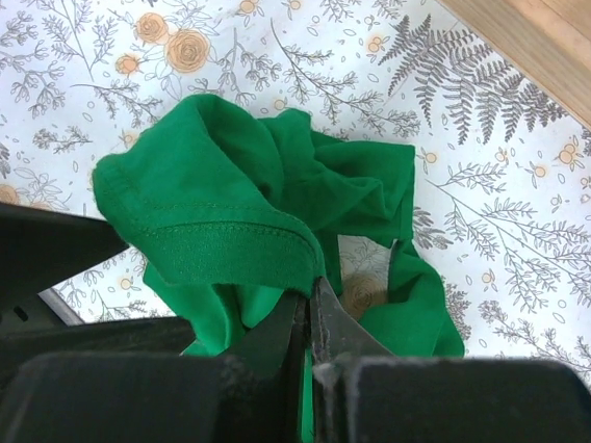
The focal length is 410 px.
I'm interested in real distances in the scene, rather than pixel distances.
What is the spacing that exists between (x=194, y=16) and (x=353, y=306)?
289mm

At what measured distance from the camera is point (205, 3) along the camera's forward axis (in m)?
0.37

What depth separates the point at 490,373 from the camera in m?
0.03

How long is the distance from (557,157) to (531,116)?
0.129 feet

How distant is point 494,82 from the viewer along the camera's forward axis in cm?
33.4

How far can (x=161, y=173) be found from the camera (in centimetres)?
15.0

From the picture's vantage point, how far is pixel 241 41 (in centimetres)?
36.1

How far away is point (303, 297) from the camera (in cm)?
12.0

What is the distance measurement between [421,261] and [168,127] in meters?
0.22

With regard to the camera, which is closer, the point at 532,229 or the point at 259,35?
the point at 532,229

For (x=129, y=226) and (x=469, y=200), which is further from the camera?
(x=469, y=200)

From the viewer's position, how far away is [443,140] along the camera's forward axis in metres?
0.33

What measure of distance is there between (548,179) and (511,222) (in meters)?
0.05

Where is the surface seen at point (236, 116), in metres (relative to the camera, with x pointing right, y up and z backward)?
(-0.032, 0.056, -0.223)

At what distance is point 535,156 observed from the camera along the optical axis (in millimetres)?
325

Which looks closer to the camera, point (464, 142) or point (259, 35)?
point (464, 142)

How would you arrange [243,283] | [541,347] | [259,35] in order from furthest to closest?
[259,35] > [541,347] > [243,283]

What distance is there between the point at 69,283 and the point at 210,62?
9.03 inches

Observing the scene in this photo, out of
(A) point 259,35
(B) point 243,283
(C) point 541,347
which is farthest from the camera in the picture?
(A) point 259,35

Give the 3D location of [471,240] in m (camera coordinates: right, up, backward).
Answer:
(0.144, -0.016, -0.325)

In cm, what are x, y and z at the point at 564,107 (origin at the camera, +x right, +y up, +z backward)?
(22.0, 9.3, -32.3)

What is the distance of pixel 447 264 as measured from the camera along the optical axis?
0.33 metres

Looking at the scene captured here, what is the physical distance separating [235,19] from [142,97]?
107mm
